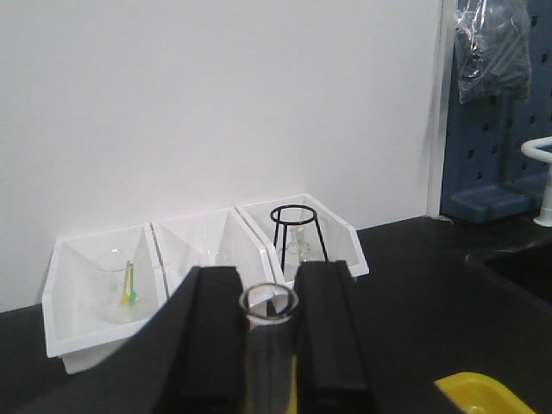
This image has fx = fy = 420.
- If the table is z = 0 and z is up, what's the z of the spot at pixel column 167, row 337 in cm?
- 37.1 centimetres
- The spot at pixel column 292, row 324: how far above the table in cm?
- 36.3 centimetres
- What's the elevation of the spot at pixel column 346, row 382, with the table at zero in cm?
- 36.9 centimetres
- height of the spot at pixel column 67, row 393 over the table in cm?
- 37.4 centimetres
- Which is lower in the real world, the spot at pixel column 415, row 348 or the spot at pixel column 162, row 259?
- The spot at pixel column 415, row 348
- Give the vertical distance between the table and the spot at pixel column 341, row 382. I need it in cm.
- 36.8 centimetres
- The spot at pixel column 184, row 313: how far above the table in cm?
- 37.0 centimetres
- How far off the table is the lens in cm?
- 42.5 centimetres
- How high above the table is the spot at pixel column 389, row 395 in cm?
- 36.9 centimetres
